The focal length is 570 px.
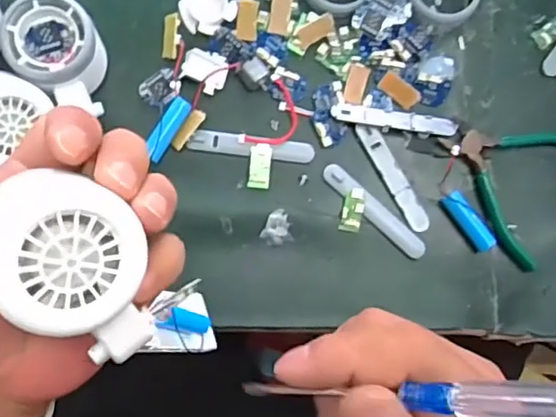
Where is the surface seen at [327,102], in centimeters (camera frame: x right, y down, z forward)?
(3.7, -7.9, 43.5)

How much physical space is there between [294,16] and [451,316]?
10.09 inches

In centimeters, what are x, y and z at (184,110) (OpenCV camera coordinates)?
(-6.7, -7.0, 42.1)

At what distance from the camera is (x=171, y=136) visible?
41.9 centimetres

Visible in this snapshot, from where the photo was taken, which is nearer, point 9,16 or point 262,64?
point 9,16

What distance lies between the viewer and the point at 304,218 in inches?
16.82

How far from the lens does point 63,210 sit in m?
0.20

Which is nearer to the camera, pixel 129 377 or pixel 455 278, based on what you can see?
pixel 455 278

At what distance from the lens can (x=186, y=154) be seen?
1.385ft

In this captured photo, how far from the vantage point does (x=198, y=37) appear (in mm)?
436

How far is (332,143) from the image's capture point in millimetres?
434

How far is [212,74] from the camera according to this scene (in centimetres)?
42.7

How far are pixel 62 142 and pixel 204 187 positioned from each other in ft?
0.67

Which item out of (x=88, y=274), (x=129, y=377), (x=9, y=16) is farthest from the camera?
(x=129, y=377)

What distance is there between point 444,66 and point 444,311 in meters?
0.19

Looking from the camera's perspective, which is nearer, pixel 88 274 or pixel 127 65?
pixel 88 274

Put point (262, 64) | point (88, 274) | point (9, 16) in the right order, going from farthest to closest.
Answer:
1. point (262, 64)
2. point (9, 16)
3. point (88, 274)

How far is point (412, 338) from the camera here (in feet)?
0.61

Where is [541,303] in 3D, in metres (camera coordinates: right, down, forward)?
(0.203, 0.073, 0.437)

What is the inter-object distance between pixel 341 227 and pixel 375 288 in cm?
5.3

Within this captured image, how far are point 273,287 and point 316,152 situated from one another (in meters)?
0.11

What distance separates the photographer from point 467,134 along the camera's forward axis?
437 millimetres

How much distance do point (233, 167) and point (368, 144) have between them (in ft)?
0.34
